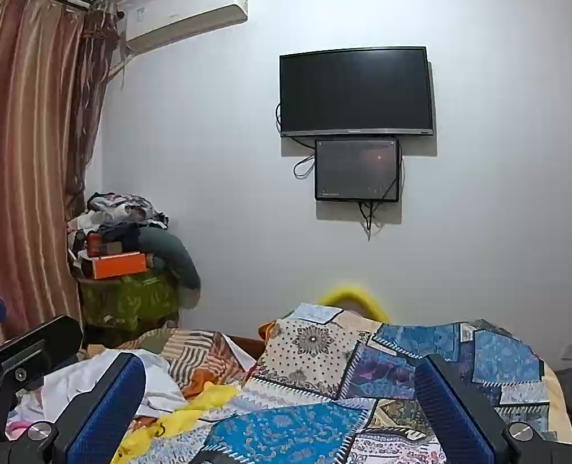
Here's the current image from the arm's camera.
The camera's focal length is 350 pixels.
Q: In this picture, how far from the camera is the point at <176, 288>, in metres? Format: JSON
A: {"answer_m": 1.98}
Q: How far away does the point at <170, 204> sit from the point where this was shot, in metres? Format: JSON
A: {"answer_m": 2.02}
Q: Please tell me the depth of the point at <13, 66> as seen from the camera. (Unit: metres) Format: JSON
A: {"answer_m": 1.40}
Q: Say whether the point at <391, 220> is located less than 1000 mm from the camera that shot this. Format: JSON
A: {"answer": false}
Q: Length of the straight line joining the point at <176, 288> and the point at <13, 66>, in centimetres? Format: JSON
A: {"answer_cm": 172}
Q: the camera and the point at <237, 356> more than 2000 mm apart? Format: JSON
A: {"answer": false}
